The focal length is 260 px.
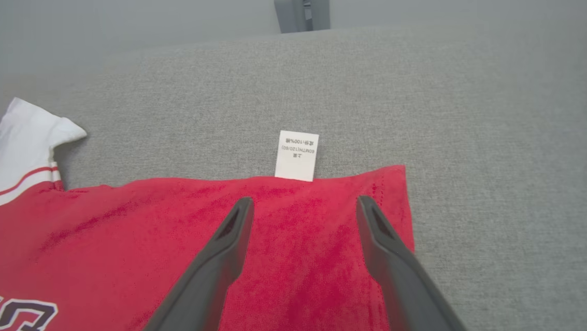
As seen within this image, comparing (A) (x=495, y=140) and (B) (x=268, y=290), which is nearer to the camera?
(B) (x=268, y=290)

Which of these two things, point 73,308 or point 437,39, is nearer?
point 73,308

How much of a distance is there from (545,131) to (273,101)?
20.4cm

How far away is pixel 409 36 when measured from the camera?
0.24m

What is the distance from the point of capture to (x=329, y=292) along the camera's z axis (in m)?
0.14

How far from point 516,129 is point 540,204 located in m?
0.06

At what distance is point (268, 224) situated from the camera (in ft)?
0.53

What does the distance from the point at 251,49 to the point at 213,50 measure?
43mm

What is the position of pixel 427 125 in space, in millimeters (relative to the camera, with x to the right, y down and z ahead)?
(99, -29, 185)

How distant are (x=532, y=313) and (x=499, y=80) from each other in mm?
169

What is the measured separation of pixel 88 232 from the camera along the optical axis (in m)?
0.18

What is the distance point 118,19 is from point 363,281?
2.481 ft

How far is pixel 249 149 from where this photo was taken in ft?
0.64

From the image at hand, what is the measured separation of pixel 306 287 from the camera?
14.5cm

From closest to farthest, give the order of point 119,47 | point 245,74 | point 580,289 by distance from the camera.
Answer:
point 580,289 → point 245,74 → point 119,47

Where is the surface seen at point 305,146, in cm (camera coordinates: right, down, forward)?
(0.8, -1.3, 16.9)

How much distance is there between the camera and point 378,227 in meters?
0.09

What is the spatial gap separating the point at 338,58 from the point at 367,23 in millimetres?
442

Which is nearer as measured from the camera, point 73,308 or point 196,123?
point 73,308

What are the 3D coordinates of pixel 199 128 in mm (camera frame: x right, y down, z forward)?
(-78, -31, 213)

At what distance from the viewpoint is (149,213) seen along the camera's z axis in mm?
178

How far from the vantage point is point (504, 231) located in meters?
0.15

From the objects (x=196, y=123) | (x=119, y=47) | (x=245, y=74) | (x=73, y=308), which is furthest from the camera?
(x=119, y=47)
